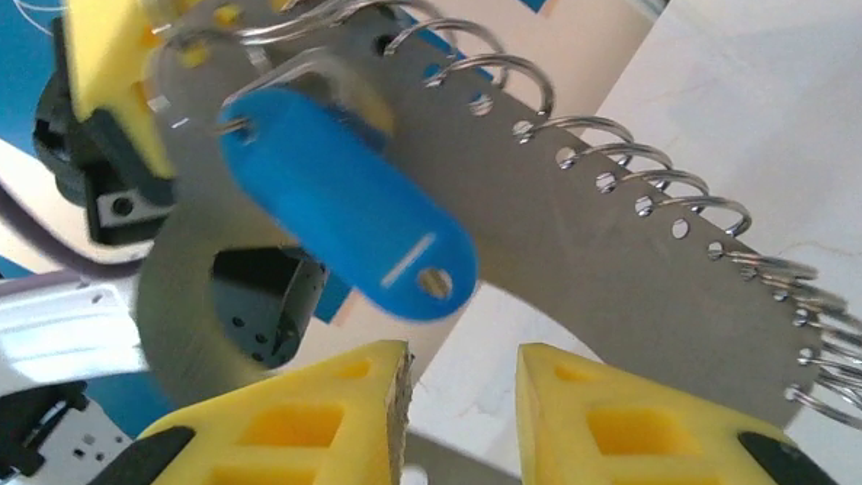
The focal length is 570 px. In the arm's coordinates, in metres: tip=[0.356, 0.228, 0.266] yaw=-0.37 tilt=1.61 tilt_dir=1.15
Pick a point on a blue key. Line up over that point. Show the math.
Blue key: pixel (349, 205)
Spot straight below the gripper: (463, 368)
Error right in the image ≈ 0.011 m (as if seen from straight overhead; perspective puts the point's pixel left of the landing spot)
Error up in the image ≈ 0.005 m
Image right, in the arm's axes = (cos(yaw), sin(yaw)) = (cos(-0.37), sin(-0.37)) = (0.932, -0.362)
Image up, in the arm's axes = (-sin(yaw), cos(yaw)) = (0.362, 0.932)
Move = error right × image right + error up × image up = 0.011 × (0.932, -0.362) + 0.005 × (0.362, 0.932) = (0.012, 0.001) m
New position = tip + move = (0.356, 0.228) + (0.012, 0.001) = (0.368, 0.229) m
Distance to move = √(0.012² + 0.001²) = 0.012 m
Lined up already (within 0.02 m)? 0.012 < 0.02, so yes
